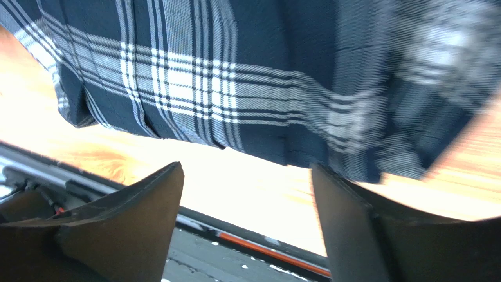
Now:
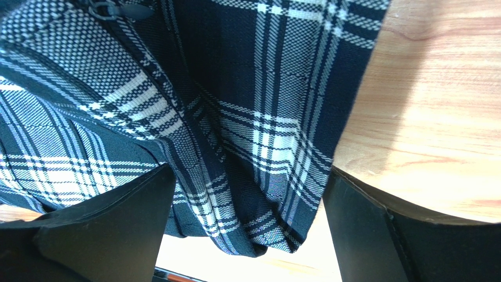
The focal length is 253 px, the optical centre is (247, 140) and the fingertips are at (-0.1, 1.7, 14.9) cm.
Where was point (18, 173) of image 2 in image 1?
[139, 67]
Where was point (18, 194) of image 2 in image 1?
[129, 97]
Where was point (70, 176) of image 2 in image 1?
[188, 79]
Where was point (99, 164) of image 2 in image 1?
[223, 67]
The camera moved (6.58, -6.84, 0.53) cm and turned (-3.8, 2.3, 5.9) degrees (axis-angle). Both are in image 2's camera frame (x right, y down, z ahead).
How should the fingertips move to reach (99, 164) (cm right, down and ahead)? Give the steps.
Same point in image 1: (223, 67)
Lens distortion: small
With the camera's turn undone = (223, 67) rotated by (3.8, -2.3, -5.9) degrees = (204, 52)
Parallax in y = 52 − 164 = -112 px
Pixels from centre = 52 − 140 = -88 px
Depth = (focal length × move down − pixels from centre × move ahead) ÷ parallax = (253 × (-6.84) − (-88) × 0.53) ÷ (-112) = (-1730.52 − (-46.64)) ÷ (-112) = -1683.88 ÷ (-112) = 15.0 cm
Right of the camera = (x − centre x) × depth ÷ focal length = (99 − 247) × 15.0 ÷ 253 = -8.8 cm
Down from the camera = (y − centre y) × depth ÷ focal length = (164 − 140) × 15.0 ÷ 253 = 1.4 cm
Offset = (right, down, depth) − fingertips = (-8.8, 1.4, 15.0) − (-0.1, 1.7, 14.9) = (-8.7, -0.3, 0.1) cm
Between the fingers? no
